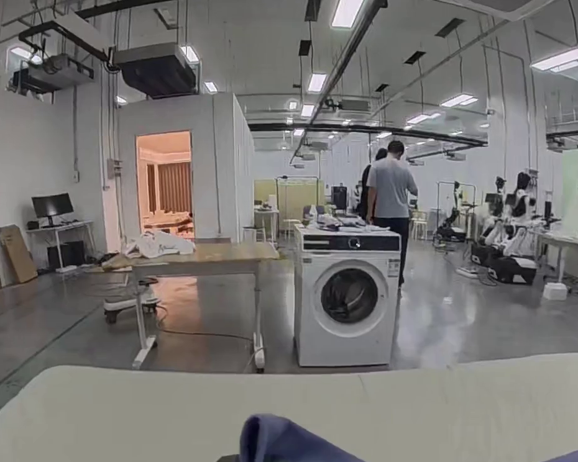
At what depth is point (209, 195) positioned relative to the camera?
680.7 cm

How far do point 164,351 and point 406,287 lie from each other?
303.1cm

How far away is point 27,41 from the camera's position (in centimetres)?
385.3

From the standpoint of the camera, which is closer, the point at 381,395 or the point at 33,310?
the point at 381,395

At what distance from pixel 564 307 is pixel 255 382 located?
4300mm

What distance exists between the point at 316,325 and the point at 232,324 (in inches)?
41.66

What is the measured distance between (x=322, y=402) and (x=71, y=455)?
1.983 ft

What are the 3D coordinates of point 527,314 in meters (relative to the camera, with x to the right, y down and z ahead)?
(2.574, 0.746, 3.165)

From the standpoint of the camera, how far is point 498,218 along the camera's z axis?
533.6 cm

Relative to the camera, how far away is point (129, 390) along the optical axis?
2.648 ft

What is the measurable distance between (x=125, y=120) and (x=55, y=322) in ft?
16.283

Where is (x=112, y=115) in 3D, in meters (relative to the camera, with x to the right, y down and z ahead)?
(-3.355, -2.436, 6.234)

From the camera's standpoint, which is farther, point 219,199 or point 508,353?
point 219,199

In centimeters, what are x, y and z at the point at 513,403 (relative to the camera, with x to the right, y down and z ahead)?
(62.1, 42.3, 75.1)

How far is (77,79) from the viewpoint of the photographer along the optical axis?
17.418 feet

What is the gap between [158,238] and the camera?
80.01 inches

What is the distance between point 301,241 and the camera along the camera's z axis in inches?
78.47

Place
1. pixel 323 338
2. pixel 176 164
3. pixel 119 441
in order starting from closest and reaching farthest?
pixel 119 441 < pixel 323 338 < pixel 176 164

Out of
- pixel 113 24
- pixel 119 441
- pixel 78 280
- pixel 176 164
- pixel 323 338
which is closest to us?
pixel 119 441

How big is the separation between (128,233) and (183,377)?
21.463 feet

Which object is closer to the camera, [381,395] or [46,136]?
[381,395]

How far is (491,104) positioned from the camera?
6.528 metres

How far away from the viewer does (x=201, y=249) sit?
2.222 metres
